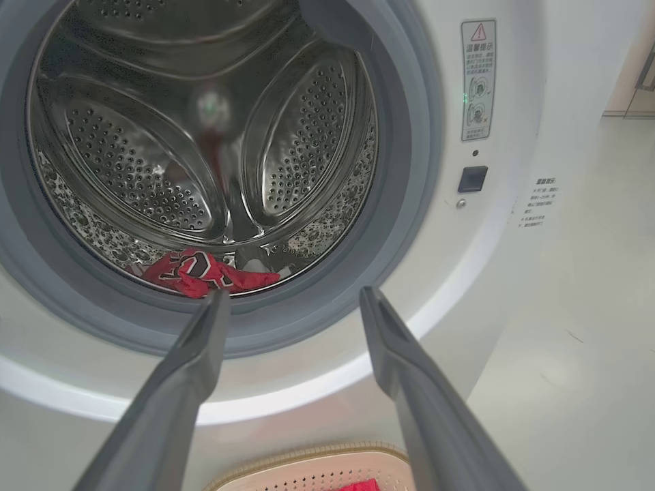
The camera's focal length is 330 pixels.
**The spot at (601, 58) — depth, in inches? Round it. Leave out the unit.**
9

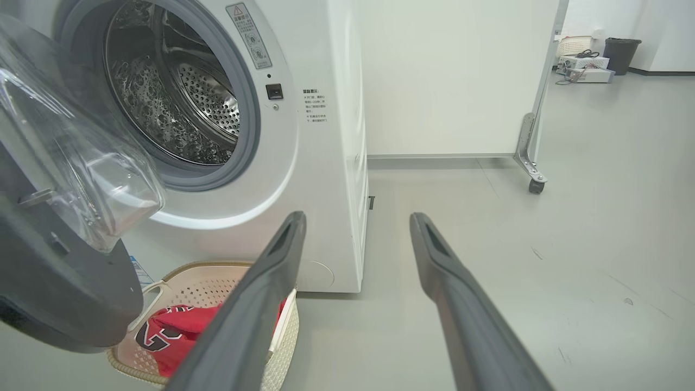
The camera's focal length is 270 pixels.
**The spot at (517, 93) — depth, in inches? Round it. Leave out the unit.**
36

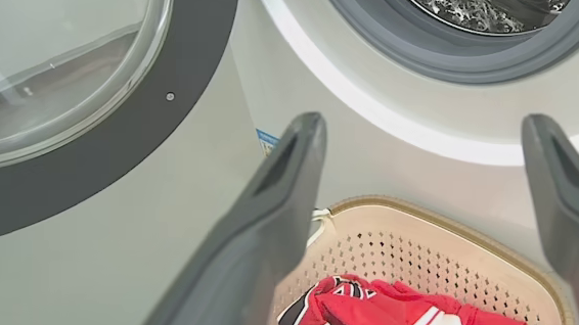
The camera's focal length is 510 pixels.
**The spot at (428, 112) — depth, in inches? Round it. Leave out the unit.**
19

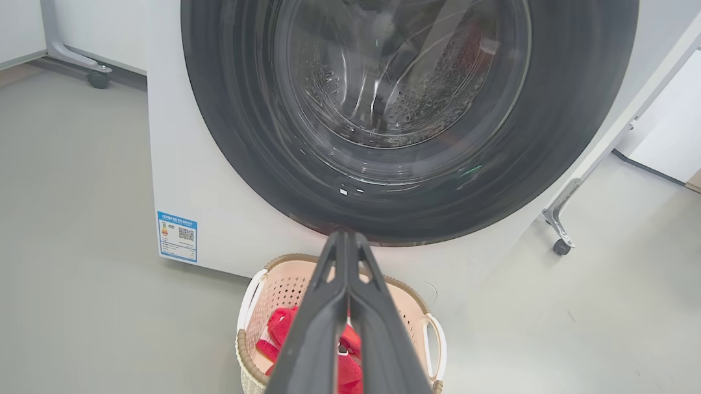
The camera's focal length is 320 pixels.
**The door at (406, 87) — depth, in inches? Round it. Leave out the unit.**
16

